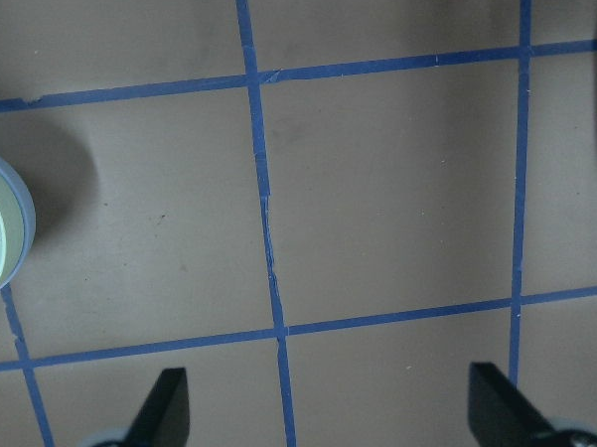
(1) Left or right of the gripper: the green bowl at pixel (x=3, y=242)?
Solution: left
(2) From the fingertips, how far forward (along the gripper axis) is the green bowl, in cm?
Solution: 17 cm
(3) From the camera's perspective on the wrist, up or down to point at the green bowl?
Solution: up
